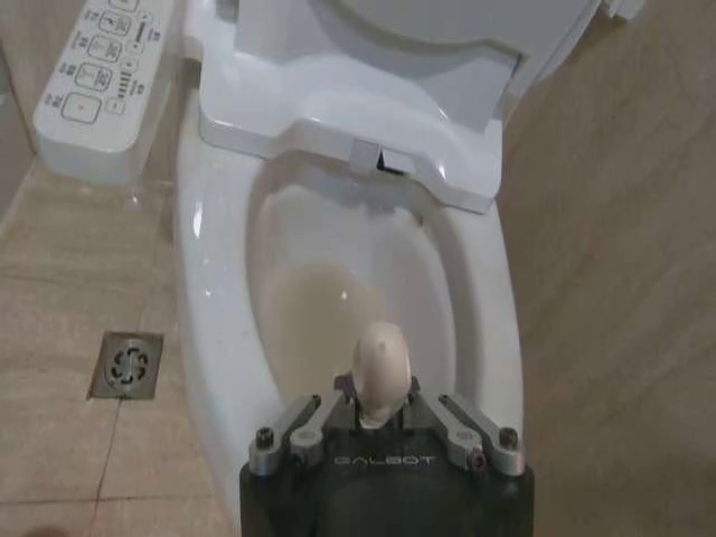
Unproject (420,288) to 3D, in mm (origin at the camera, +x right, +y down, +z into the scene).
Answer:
(81, 17, 515)

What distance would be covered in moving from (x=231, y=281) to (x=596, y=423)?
0.651 m

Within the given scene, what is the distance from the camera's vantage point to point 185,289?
1.018 ft

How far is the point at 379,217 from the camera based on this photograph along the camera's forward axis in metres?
0.550

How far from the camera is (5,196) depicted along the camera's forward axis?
2.368 ft

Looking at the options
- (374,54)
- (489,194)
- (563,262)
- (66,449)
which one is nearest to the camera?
(374,54)

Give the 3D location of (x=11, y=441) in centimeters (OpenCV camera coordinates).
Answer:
(-54.4, 19.7, 55.8)

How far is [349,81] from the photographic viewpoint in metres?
0.430

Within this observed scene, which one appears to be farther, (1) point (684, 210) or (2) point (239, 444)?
(1) point (684, 210)

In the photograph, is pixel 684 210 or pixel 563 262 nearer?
pixel 684 210

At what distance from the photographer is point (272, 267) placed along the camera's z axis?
49.3 cm

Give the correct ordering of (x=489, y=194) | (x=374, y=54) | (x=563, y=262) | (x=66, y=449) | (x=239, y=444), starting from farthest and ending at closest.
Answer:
(x=563, y=262), (x=66, y=449), (x=489, y=194), (x=374, y=54), (x=239, y=444)

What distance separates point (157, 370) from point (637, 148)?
904 mm

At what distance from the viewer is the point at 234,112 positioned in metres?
0.386

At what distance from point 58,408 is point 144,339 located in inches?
5.88

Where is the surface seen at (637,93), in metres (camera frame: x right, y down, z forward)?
(0.470, -0.230, 0.617)

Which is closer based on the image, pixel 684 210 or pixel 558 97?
pixel 684 210

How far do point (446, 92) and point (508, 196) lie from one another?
520 mm

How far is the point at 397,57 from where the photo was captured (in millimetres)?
431

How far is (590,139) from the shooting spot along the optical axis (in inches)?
27.41

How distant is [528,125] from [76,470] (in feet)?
3.288

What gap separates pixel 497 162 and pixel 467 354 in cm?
20.1

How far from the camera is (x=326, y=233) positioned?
0.544 m
